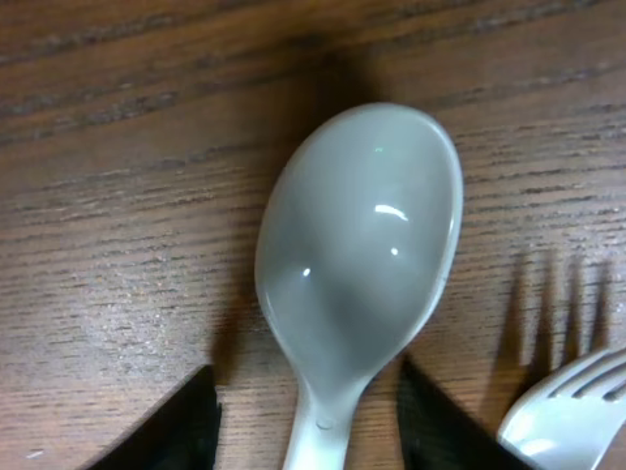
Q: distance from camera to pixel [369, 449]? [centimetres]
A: About 10.9 centimeters.
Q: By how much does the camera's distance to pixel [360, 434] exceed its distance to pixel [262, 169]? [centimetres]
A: Roughly 3.3 centimeters farther from the camera.
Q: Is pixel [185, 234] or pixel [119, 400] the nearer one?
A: The closer one is pixel [185, 234].
